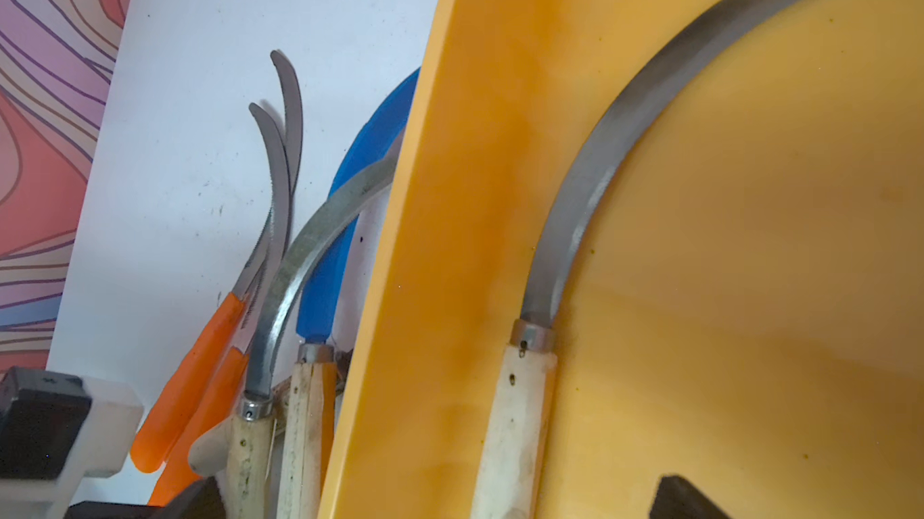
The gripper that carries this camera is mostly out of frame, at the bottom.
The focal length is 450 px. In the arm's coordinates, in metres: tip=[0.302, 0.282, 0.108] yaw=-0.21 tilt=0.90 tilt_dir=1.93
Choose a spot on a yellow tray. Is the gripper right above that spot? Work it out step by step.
Yellow tray: pixel (867, 332)
Where the gripper would land: (586, 446)
Error right in the image ≈ 0.084 m
Error up in the image ≈ 0.035 m
Image right, in the arm's axes = (cos(yaw), sin(yaw)) = (cos(-0.21), sin(-0.21)) = (0.978, -0.208)
Image up, in the arm's axes = (-sin(yaw), cos(yaw)) = (0.208, 0.978)
Move = error right · image right + error up · image up = 0.084 · (0.978, -0.208) + 0.035 · (0.208, 0.978) = (0.089, 0.017) m
Goal = tip + move = (0.302, 0.282) + (0.089, 0.017) = (0.391, 0.299) m
Length of the move = √(0.089² + 0.017²) = 0.091 m
Lined up (within 0.02 m)? 0.091 ≥ 0.02, so no
